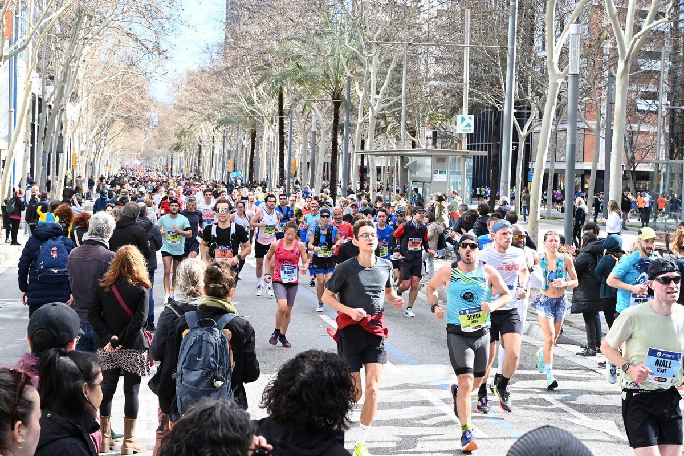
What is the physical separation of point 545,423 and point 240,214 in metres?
10.4

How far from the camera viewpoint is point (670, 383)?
5.46 metres

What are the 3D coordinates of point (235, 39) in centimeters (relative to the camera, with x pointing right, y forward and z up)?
(-544, 4641, 968)

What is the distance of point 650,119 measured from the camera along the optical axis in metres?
68.3

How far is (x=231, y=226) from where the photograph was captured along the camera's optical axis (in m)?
15.0

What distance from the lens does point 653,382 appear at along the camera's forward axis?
545 cm

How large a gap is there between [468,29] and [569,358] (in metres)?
19.5

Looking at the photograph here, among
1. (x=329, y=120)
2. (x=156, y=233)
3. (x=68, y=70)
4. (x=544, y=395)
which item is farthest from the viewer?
(x=329, y=120)

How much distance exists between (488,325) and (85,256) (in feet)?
11.2

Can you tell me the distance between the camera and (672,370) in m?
5.47

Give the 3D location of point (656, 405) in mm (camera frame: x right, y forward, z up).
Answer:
(1895, 5453, -1069)

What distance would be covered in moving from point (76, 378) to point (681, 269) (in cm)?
639

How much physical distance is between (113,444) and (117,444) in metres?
0.05

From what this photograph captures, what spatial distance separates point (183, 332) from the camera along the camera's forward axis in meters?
5.42

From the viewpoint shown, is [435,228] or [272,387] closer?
[272,387]

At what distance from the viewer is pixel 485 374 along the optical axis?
304 inches

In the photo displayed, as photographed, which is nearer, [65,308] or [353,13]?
[65,308]

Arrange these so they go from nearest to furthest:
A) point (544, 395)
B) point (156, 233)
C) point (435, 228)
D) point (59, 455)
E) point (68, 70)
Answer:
point (59, 455), point (544, 395), point (156, 233), point (435, 228), point (68, 70)

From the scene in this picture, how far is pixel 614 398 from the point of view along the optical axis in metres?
9.02

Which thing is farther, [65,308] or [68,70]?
[68,70]

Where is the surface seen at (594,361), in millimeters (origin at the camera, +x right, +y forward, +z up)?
(3051, 10961, -1610)

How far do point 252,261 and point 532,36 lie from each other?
22.3m

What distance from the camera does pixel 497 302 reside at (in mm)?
7660
